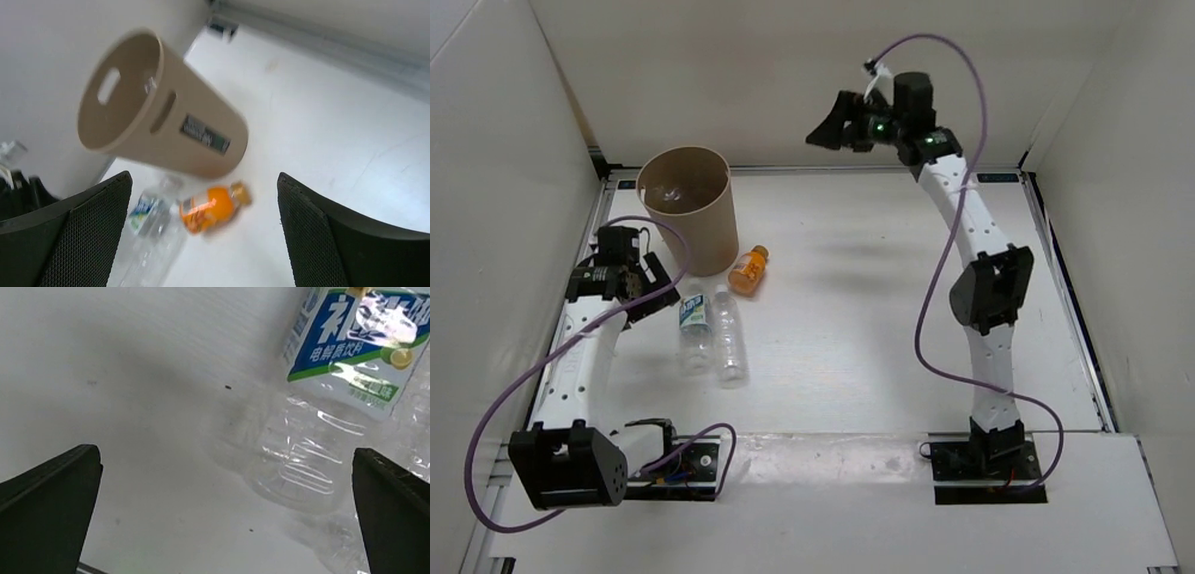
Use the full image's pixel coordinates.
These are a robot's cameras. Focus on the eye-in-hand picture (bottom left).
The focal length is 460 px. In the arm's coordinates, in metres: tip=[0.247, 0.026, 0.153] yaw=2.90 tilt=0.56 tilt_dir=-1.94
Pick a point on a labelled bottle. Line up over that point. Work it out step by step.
Labelled bottle: at (364, 344)
Going straight down, the gripper lands at: (215, 357)
Gap right in the picture ≈ 0.073 m
Gap up in the picture ≈ 0.021 m
Picture right, in the arm's axes = (cos(yaw), sin(yaw)) = (cos(2.90), sin(2.90)) = (-0.971, 0.239)
Picture up, in the arm's axes = (-sin(yaw), cos(yaw)) = (-0.239, -0.971)
Move = gap right · picture right + gap up · picture up = 0.073 · (-0.971, 0.239) + 0.021 · (-0.239, -0.971) = (-0.076, -0.003) m
New position = tip + move = (0.247, 0.026) + (-0.076, -0.003) = (0.171, 0.023) m
Length of the move = √((-0.076)² + (-0.003)²) = 0.076 m
Already lined up (within 0.02 m)? 0.076 ≥ 0.02, so no
